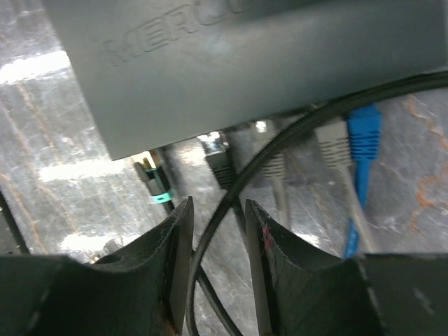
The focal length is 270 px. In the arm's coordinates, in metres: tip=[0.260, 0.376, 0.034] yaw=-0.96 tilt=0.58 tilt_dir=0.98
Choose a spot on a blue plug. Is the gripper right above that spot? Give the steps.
Blue plug: at (365, 122)
Going straight down, the gripper lands at: (221, 203)
Error right in the picture ≈ 0.068 m
Error up in the picture ≈ 0.048 m
Picture right, in the arm's axes = (cos(yaw), sin(yaw)) = (cos(-0.96), sin(-0.96)) = (0.574, -0.819)
Picture up, in the arm's axes = (-sin(yaw), cos(yaw)) = (0.819, 0.574)
Move = error right · picture right + error up · picture up = 0.068 · (0.574, -0.819) + 0.048 · (0.819, 0.574) = (0.078, -0.028) m
Target = tip + move = (0.260, 0.376) + (0.078, -0.028) = (0.338, 0.348) m
Distance to move = √(0.078² + (-0.028)²) = 0.083 m
Lined up (within 0.02 m)? 0.083 ≥ 0.02, so no
